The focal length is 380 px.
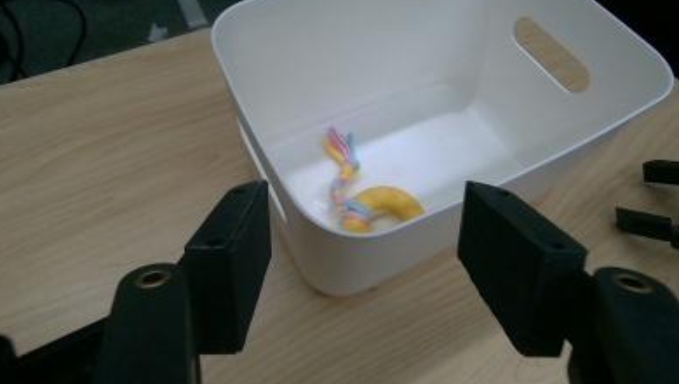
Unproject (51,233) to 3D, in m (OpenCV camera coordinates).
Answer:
(-0.237, 0.034, 0.302)

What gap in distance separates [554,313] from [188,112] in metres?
0.37

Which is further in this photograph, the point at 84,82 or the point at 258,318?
the point at 84,82

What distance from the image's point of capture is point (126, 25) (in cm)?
131.4

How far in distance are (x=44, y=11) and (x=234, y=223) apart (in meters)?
1.74

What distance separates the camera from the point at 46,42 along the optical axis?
4.086 feet

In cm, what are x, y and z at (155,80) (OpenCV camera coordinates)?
(-19.4, -11.7, 38.9)

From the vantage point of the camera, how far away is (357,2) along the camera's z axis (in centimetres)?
28.1

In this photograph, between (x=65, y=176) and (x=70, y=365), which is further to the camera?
(x=65, y=176)

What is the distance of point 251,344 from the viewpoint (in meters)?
0.28

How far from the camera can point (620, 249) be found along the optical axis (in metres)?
0.35

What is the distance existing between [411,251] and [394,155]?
149 mm

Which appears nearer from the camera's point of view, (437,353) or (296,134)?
(437,353)

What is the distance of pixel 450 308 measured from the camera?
30.6cm

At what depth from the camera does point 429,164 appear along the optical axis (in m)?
0.36

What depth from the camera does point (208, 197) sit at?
332 mm

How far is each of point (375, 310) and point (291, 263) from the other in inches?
3.02
